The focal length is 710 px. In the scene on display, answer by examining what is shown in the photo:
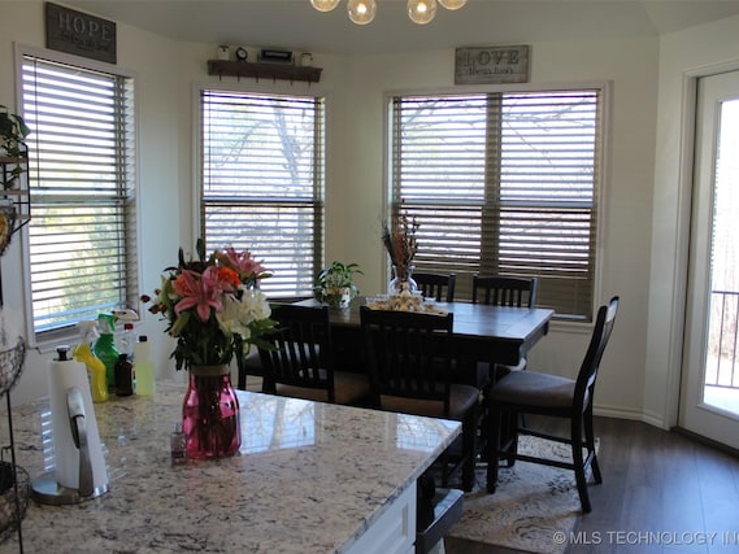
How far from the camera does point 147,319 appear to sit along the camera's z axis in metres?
4.70

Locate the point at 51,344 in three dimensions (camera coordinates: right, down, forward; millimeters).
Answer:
(-1789, 380, 3986)

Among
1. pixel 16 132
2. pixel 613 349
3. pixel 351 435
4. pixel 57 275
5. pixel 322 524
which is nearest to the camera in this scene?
pixel 322 524

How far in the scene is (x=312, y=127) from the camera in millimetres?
5324

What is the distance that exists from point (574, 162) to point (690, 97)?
2.73 feet

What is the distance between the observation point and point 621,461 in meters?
3.98

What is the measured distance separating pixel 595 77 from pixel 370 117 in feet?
5.32

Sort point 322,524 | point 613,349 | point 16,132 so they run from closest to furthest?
point 322,524
point 16,132
point 613,349

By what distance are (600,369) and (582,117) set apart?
5.68 ft

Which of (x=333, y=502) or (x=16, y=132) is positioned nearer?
(x=333, y=502)

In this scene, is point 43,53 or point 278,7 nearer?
point 43,53

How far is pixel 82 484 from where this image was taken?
4.57 feet

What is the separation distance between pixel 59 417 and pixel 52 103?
3090 millimetres

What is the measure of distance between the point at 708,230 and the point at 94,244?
375cm

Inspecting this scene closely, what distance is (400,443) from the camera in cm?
174

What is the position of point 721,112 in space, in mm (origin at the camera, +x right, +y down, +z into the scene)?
(2093, -981, 4182)

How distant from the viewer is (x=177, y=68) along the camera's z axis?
193 inches

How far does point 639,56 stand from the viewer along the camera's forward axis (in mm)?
4579

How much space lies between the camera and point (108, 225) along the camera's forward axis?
446 centimetres

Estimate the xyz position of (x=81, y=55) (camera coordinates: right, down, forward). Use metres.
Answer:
(-1.67, -1.28, 4.10)

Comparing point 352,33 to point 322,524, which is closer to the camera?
point 322,524

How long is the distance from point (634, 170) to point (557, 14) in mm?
1132

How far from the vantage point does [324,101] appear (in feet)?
17.4
